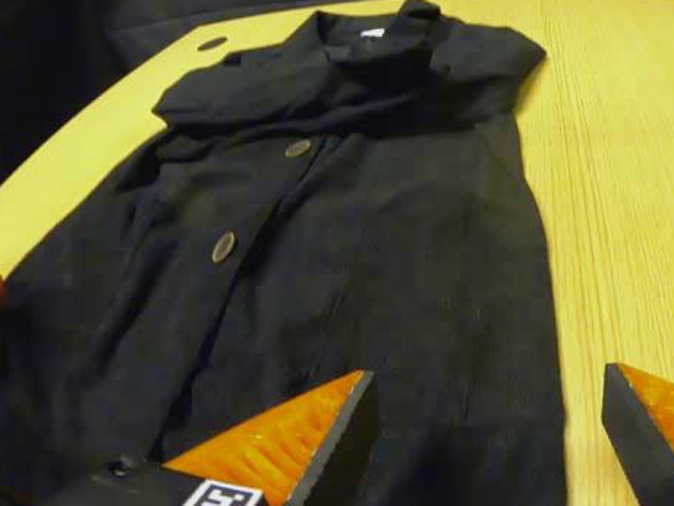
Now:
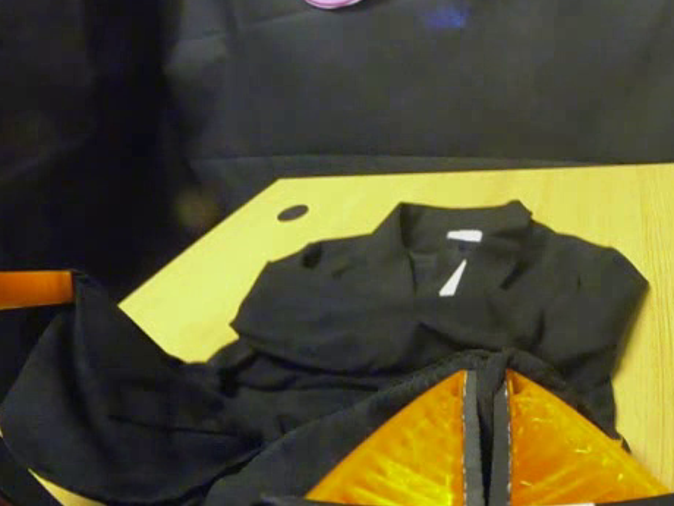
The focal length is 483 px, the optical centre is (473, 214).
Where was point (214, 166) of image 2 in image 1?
[131, 34]
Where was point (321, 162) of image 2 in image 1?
[237, 11]
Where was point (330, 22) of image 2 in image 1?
out of view
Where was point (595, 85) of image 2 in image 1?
out of view
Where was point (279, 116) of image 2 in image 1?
out of view
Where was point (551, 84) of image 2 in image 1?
out of view
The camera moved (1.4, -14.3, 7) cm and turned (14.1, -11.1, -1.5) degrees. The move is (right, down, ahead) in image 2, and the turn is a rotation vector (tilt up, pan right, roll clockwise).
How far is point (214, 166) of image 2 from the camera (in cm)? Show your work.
Same point in image 1: (131, 34)
Lens distortion: too large to triangulate
Depth by eye ≈ 118.4 cm
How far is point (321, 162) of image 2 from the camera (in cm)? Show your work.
Same point in image 1: (237, 11)
Lens distortion: too large to triangulate
Depth by eye ≈ 106.4 cm
